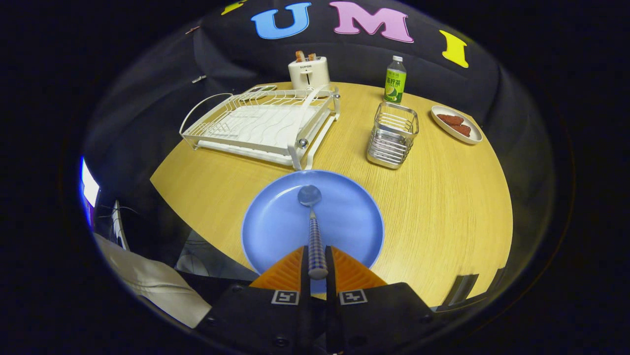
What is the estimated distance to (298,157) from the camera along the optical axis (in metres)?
0.246

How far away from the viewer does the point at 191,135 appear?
1.098ft

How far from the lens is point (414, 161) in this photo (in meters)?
0.283

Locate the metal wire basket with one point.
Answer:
(392,134)

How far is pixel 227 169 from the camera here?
335 mm

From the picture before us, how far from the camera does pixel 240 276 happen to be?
830 mm

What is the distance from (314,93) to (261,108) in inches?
13.15

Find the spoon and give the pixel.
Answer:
[313, 217]

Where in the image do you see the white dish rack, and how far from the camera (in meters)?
[261,125], 0.412 meters

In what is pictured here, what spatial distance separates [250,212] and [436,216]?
0.971ft

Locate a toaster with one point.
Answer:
(309,72)

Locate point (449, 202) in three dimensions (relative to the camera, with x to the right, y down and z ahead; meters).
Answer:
(0.242, 0.049, 0.211)

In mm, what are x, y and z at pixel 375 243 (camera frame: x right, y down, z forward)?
(78, 97, 183)

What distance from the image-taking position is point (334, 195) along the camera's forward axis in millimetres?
244

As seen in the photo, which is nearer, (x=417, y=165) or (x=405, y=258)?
(x=405, y=258)

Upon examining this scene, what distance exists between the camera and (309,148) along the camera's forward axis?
334 millimetres

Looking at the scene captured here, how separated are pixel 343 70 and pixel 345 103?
35.7 cm

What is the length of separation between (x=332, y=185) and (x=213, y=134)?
444 mm

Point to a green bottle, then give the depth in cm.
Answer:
(395,80), 35.5 cm

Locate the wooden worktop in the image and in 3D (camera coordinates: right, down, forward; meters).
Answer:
[443, 206], at (0.221, 0.055, 0.210)

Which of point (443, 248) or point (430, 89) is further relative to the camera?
point (430, 89)

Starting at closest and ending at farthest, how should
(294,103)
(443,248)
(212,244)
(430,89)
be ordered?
1. (443,248)
2. (212,244)
3. (294,103)
4. (430,89)

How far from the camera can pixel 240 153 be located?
33.0 cm
